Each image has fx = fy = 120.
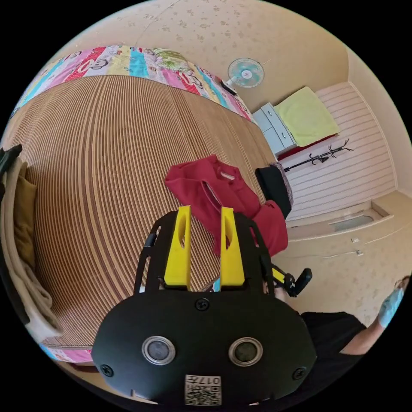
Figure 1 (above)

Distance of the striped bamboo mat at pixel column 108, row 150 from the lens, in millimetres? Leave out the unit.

208

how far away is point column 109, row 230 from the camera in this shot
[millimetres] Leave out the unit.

188

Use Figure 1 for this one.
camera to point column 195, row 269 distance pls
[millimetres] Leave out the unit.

284

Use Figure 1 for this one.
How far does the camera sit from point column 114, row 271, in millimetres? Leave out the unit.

172

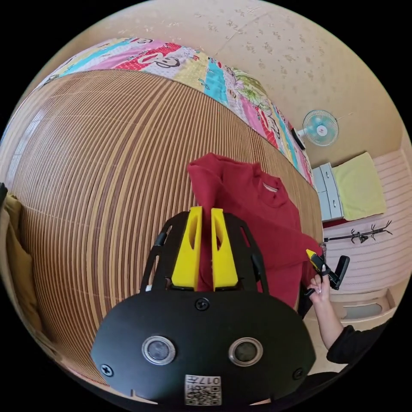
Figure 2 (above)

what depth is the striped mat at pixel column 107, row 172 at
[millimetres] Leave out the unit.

142

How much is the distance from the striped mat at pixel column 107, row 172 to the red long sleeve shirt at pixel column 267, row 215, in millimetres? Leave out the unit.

368

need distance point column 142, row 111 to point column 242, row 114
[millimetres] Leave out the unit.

412

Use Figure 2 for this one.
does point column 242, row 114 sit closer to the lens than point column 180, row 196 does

no

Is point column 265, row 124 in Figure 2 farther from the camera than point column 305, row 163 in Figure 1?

no

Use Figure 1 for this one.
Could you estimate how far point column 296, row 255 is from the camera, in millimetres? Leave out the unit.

1314

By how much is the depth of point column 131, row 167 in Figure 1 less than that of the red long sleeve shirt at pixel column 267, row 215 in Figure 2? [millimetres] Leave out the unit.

68

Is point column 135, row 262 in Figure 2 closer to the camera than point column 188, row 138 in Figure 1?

yes

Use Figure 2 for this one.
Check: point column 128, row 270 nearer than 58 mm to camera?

no

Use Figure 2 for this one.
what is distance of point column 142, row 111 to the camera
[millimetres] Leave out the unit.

181

